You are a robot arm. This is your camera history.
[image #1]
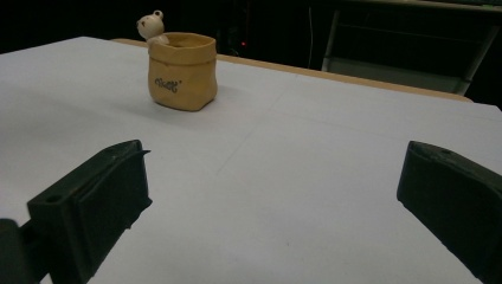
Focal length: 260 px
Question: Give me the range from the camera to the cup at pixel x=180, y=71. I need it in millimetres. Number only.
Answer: 283

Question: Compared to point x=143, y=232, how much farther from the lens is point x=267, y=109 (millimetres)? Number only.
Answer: 154

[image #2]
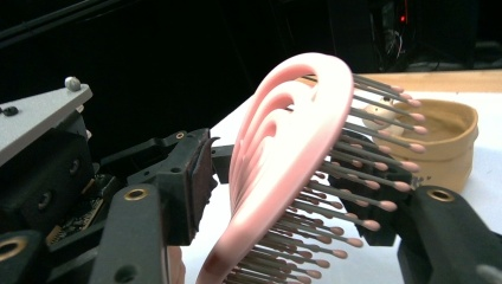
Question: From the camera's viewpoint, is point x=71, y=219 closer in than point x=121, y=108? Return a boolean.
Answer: True

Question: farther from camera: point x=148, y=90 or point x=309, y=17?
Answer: point x=309, y=17

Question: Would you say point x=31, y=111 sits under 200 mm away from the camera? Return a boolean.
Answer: True

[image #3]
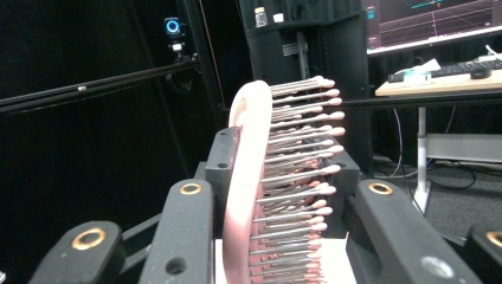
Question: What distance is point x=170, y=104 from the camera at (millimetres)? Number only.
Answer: 1432

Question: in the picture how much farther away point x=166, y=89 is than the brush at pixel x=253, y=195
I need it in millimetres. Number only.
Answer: 1330

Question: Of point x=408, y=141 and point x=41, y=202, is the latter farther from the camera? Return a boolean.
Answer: False

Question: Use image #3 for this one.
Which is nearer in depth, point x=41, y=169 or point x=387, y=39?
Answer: point x=41, y=169

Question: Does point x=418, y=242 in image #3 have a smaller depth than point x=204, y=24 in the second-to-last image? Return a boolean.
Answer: True

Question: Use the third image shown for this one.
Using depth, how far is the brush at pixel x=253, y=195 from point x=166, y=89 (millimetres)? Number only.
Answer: 1440

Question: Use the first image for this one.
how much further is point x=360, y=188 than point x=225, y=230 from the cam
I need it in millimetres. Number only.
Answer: 38

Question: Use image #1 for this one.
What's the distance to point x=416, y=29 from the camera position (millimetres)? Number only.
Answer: 1391

